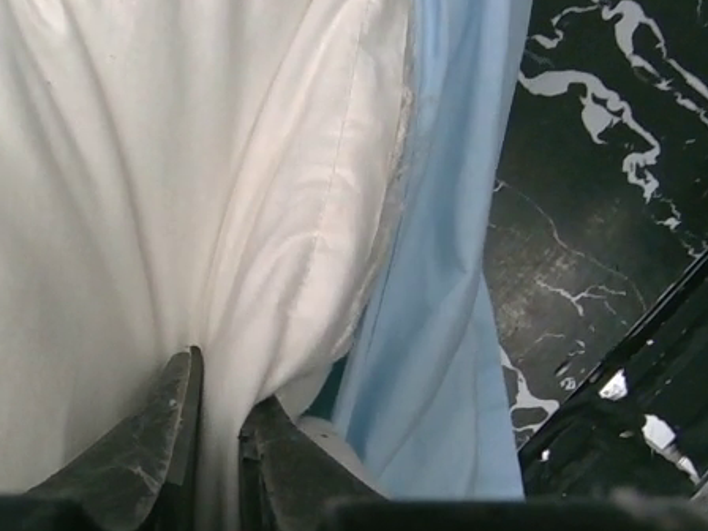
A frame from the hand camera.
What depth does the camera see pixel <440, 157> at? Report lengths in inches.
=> 7.0 in
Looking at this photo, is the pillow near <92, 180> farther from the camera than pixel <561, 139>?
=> No
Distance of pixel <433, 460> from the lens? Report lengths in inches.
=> 7.5 in
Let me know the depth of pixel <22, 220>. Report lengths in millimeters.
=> 164 mm
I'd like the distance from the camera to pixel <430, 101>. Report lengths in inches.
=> 6.6 in
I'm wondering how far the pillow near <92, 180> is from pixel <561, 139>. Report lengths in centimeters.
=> 24.7 cm
